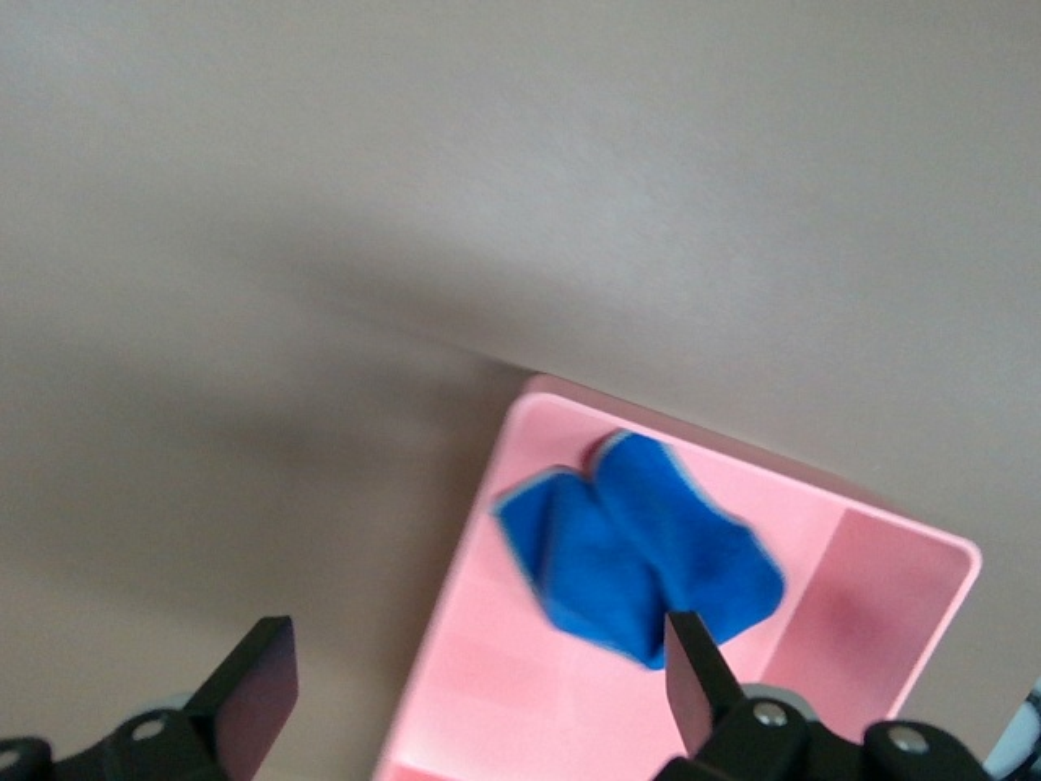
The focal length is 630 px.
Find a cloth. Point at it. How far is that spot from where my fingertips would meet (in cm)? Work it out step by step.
Where the fingertips would meet: at (482, 622), depth ≈ 16.4 cm
Cloth: at (633, 554), depth ≈ 35.7 cm
Forward = object depth - fingertip depth = 35.7 - 16.4 = 19.3 cm
Right of the fingertips ≈ 7.3 cm
Down from the fingertips ≈ 3.2 cm
Total distance = sqrt(forward^2 + right^2 + down^2) = sqrt(19.3^2 + 7.3^2 + 3.2^2) = 20.9 cm
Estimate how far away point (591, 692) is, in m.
0.432
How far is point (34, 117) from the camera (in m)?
0.347
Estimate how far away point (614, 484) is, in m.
0.375
